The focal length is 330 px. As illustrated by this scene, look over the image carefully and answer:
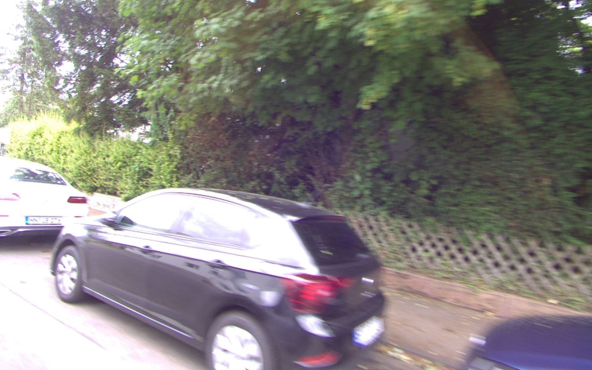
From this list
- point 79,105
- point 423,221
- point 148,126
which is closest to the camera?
point 423,221

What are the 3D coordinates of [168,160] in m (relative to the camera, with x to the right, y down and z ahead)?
(-3.15, -0.59, 8.35)

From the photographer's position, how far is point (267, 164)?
781 cm

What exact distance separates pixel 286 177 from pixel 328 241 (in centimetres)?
353

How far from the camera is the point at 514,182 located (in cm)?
460

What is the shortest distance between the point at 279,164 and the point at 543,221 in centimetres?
456

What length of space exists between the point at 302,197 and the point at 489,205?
326 centimetres

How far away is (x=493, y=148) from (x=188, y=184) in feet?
21.3

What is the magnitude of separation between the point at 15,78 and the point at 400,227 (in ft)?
72.1

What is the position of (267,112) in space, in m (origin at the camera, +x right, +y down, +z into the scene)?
(-0.67, -1.62, 7.86)

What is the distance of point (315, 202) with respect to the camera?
6.54 metres

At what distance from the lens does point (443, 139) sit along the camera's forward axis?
5075mm

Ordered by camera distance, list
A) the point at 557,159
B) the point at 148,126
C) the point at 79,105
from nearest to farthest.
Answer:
the point at 557,159 → the point at 148,126 → the point at 79,105

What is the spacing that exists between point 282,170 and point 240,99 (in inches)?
83.4

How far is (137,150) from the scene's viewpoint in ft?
30.4

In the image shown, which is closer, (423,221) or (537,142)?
(537,142)

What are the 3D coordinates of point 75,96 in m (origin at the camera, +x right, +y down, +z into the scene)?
(-6.94, -2.67, 10.70)

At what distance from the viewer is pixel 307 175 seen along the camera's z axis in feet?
25.3

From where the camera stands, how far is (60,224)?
5772mm

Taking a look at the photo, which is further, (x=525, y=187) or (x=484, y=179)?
(x=484, y=179)

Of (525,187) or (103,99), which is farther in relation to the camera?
(103,99)

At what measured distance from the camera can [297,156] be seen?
22.9 ft

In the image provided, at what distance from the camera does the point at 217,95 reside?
5651 millimetres
